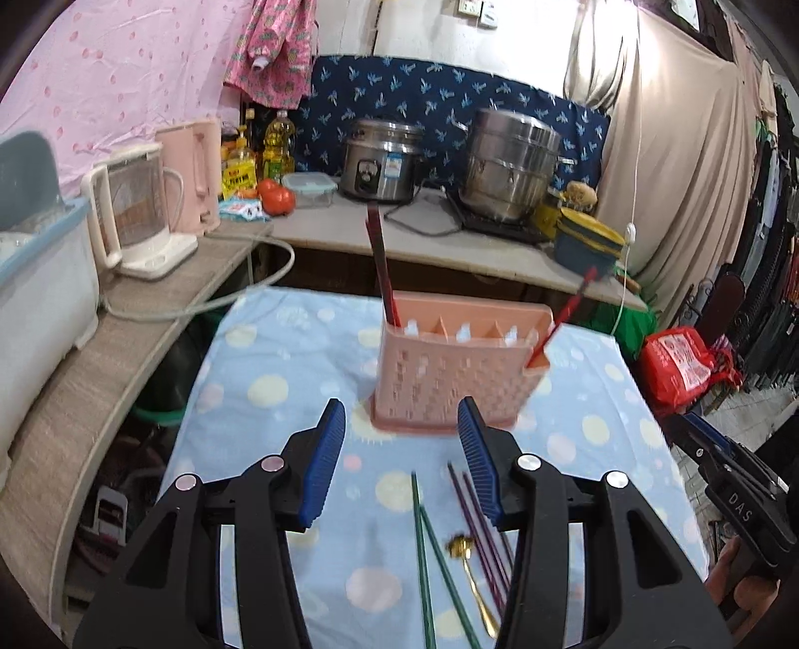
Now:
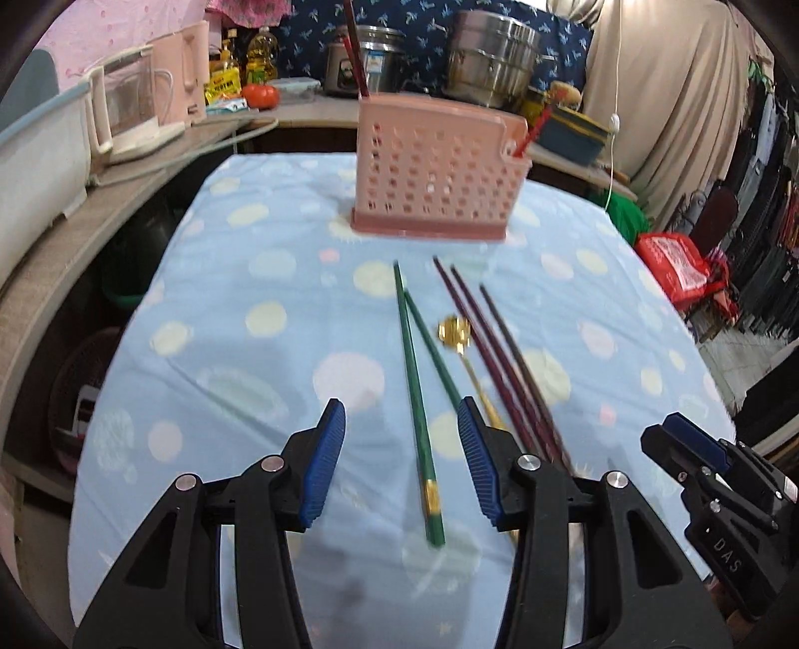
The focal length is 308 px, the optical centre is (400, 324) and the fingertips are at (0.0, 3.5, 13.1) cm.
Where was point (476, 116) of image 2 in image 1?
[501, 345]
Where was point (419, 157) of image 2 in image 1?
[442, 379]
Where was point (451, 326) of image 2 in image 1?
[458, 544]
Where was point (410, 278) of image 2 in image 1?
[426, 490]
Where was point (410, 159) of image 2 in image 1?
[434, 380]
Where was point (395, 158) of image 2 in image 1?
[419, 379]
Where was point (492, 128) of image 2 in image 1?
[517, 352]
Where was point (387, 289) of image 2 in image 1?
[405, 501]
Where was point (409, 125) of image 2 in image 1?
[434, 354]
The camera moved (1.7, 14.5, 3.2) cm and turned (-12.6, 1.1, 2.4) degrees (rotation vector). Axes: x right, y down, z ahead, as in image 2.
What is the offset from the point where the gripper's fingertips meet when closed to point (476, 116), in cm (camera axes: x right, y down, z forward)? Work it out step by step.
Same point in image 1: (501, 345)
Lens distortion: too large to triangulate
Depth by eye ≈ 22.7 cm
Right of the camera ≈ 6.9 cm
Down from the camera ≈ -18.8 cm
From the fingertips = (right, down, depth) - fingertips = (6.9, -18.8, 22.7) - (0.0, 3.5, 13.1) = (6.9, -22.3, 9.6) cm
Between the fingers? no
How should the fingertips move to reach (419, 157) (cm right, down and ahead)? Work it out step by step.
Same point in image 1: (442, 379)
Lens distortion: too large to triangulate
Depth by eye ≈ 26.0 cm
Right of the camera ≈ 1.8 cm
Down from the camera ≈ -15.7 cm
From the fingertips = (right, down, depth) - fingertips = (1.8, -15.7, 26.0) - (0.0, 3.5, 13.1) = (1.8, -19.2, 12.9) cm
Between the fingers? no
